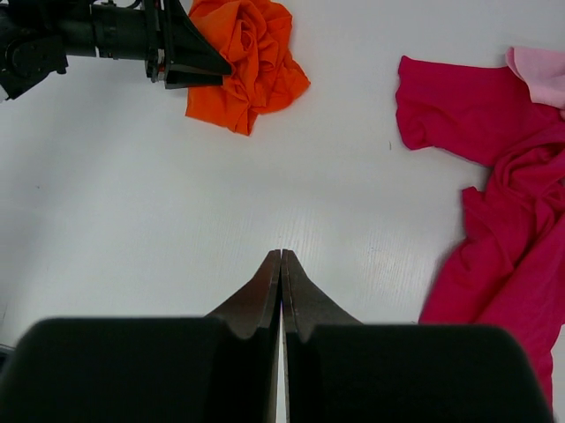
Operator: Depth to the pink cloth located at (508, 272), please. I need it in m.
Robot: 0.415 m or so.
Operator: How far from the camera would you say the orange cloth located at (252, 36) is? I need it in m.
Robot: The depth is 0.449 m.
